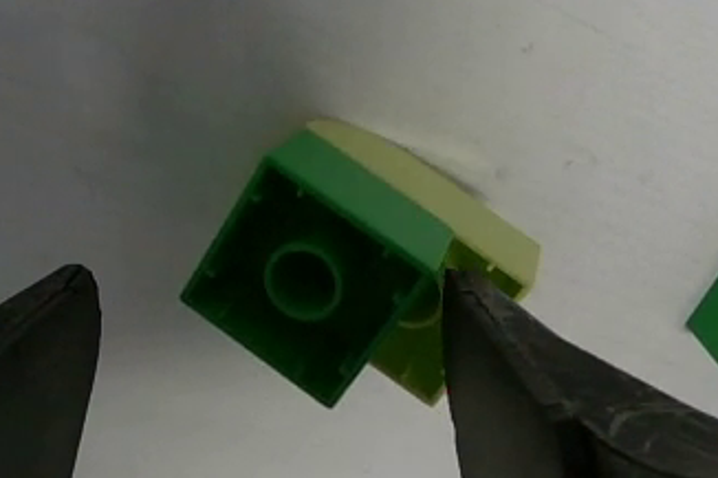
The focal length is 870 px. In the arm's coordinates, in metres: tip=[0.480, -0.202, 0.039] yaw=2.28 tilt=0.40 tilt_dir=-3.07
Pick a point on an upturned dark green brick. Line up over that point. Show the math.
Upturned dark green brick: pixel (316, 276)
Going straight down, the gripper lands at: (267, 288)
Offset right in the picture ~ 0.007 m
Offset up in the picture ~ 0.008 m
Picture right, in the arm's axes = (cos(yaw), sin(yaw)) = (cos(2.28), sin(2.28)) = (-0.651, 0.759)
Picture up, in the arm's axes = (-sin(yaw), cos(yaw)) = (-0.759, -0.651)
Move = offset right * picture right + offset up * picture up = 0.007 * (-0.651, 0.759) + 0.008 * (-0.759, -0.651) = (-0.011, 0.000) m
Target = tip + move = (0.480, -0.202) + (-0.011, 0.000) = (0.469, -0.202) m
Length of the move = sqrt((-0.011)**2 + 0.000**2) = 0.011 m
Already lined up (within 0.02 m)? 0.011 < 0.02, so yes
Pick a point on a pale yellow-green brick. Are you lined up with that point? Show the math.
Pale yellow-green brick: pixel (481, 254)
Going straight down, the gripper lands at: (267, 288)
Offset right in the picture ~ 0.034 m
Offset up in the picture ~ 0.008 m
Picture right, in the arm's axes = (cos(yaw), sin(yaw)) = (cos(2.28), sin(2.28)) = (-0.651, 0.759)
Picture up, in the arm's axes = (-sin(yaw), cos(yaw)) = (-0.759, -0.651)
Move = offset right * picture right + offset up * picture up = 0.034 * (-0.651, 0.759) + 0.008 * (-0.759, -0.651) = (-0.028, 0.021) m
Target = tip + move = (0.480, -0.202) + (-0.028, 0.021) = (0.452, -0.181) m
Length of the move = sqrt((-0.028)**2 + 0.021**2) = 0.035 m
Lined up (within 0.02 m)? 0.035 >= 0.02, so no
